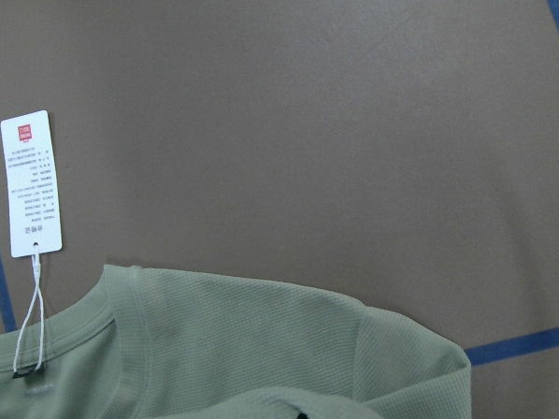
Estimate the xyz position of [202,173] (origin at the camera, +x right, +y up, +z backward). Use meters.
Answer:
(-0.050, 0.023, -0.282)

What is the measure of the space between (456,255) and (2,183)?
0.314 meters

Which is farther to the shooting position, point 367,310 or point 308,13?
point 308,13

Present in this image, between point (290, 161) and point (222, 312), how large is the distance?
0.104 metres

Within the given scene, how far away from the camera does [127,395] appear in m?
0.283

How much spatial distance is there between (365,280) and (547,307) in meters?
0.098

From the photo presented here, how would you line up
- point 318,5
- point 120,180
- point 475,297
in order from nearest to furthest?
point 475,297, point 318,5, point 120,180

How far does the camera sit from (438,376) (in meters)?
0.236

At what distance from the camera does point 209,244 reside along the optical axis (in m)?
0.278

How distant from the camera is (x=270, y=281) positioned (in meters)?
0.266

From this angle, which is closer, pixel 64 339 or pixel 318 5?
pixel 318 5

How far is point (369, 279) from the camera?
0.837 ft

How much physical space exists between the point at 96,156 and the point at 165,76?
73 mm

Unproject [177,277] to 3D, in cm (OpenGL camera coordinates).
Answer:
(-6.6, -4.4, -28.0)

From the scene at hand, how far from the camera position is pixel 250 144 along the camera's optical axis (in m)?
0.276

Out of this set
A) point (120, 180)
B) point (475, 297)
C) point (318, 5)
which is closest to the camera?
point (475, 297)

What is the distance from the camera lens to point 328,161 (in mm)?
265

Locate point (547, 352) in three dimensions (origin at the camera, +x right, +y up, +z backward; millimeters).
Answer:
(146, -78, -233)

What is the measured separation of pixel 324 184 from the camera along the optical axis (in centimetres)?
26.4

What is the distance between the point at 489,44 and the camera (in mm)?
248

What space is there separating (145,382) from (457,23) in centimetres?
29.4

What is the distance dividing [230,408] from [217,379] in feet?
0.309
